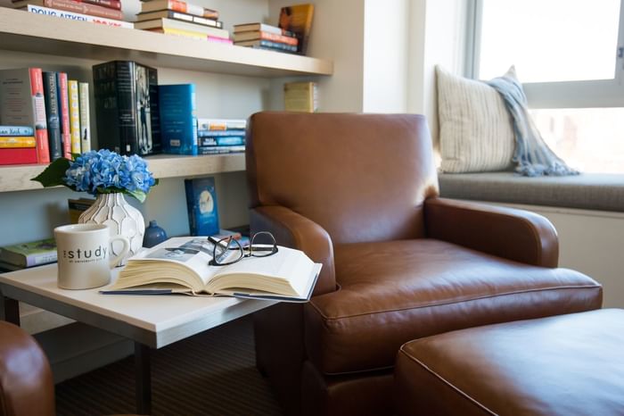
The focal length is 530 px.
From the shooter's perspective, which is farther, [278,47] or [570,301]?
[278,47]

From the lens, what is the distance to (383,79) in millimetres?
2438

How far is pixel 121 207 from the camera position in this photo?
1.19 meters

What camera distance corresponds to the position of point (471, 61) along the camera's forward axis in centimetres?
291

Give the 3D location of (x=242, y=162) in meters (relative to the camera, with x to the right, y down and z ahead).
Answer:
(-0.26, -0.17, 2.02)

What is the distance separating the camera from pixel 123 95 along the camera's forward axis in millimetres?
1692

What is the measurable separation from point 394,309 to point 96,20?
3.88ft

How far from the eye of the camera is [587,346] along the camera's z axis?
96cm

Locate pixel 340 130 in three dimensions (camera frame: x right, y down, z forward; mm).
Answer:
(96, -263, 1814)

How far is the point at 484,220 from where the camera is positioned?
1.62 m

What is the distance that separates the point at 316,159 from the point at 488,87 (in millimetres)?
1276

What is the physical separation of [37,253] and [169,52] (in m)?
0.74

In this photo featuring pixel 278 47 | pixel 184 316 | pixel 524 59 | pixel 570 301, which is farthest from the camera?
pixel 524 59

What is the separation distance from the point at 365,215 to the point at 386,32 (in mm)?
1072

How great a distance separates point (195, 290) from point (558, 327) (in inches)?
28.0

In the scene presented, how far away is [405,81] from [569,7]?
0.90 metres

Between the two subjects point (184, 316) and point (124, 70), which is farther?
point (124, 70)

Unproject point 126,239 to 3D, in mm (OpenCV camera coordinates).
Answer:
(-393, 67, 1126)

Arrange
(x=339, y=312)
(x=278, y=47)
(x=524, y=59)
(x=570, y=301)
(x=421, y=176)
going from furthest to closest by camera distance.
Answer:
(x=524, y=59)
(x=278, y=47)
(x=421, y=176)
(x=570, y=301)
(x=339, y=312)

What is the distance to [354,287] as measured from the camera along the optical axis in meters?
1.25

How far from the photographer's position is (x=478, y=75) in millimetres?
2928

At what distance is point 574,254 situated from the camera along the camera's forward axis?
2133 mm

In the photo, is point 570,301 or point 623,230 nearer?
point 570,301
